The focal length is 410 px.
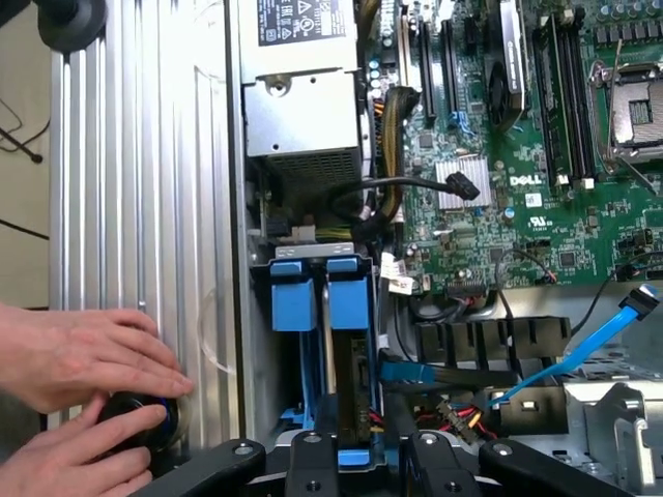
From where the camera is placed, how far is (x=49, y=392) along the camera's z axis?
0.330 metres

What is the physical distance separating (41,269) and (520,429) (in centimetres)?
155.2

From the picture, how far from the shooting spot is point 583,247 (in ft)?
1.143

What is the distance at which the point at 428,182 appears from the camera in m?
0.284

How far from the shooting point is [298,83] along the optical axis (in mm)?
231

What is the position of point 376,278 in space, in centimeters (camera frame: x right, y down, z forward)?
(3.4, 1.8, 30.5)

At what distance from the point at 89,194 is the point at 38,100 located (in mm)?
1318

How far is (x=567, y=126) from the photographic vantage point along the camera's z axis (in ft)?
1.159

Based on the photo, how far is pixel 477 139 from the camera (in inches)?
14.40

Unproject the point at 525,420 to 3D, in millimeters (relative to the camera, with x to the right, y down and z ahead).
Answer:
(128, 110, 264)

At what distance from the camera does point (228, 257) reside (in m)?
0.405

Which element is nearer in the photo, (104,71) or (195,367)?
(195,367)

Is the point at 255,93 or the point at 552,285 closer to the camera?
the point at 255,93

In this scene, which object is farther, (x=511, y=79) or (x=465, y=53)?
(x=465, y=53)

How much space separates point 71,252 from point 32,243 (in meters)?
1.212

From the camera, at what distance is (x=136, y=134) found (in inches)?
16.79

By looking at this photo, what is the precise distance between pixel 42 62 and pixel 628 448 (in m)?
1.839

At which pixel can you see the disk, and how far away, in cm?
(350, 393), 22.7 cm
